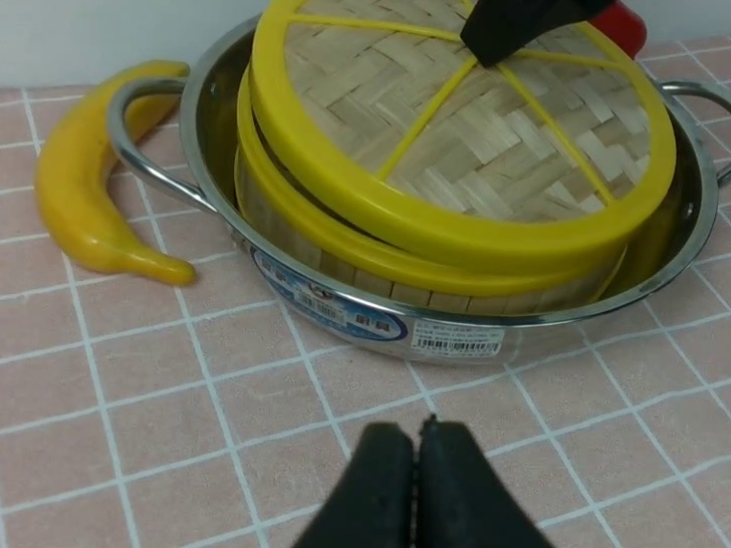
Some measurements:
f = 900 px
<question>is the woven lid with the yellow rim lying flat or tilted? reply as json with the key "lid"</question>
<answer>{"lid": "tilted"}</answer>
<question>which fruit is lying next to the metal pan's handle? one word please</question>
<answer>banana</answer>
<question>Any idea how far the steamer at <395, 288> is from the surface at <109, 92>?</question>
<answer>225 mm</answer>
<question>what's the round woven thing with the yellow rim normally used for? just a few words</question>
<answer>steaming food</answer>
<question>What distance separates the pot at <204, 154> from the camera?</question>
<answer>421 mm</answer>
